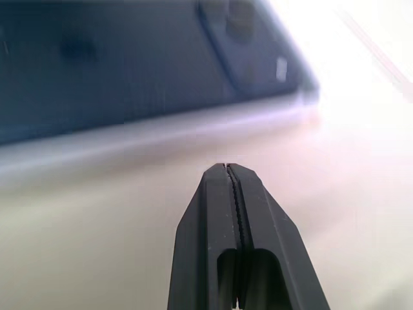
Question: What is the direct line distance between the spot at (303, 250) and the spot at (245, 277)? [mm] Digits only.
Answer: 16

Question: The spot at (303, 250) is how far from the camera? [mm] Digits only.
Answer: 62

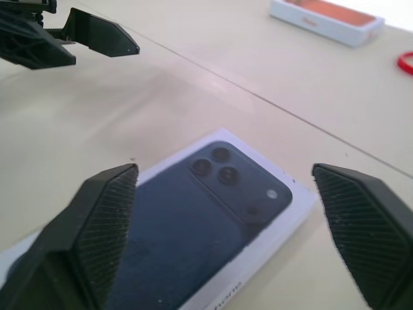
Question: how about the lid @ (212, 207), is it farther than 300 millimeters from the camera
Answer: No.

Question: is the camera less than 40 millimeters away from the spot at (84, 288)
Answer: No.

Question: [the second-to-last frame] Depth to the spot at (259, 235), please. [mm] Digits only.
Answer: 60

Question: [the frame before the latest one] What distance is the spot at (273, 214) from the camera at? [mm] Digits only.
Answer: 68

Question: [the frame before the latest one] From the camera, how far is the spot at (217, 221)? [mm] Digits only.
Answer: 63

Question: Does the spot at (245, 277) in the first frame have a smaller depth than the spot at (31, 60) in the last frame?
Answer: Yes.

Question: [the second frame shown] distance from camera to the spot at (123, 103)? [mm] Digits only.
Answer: 285

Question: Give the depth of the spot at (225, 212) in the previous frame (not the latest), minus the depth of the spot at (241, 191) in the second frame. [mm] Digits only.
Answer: -115

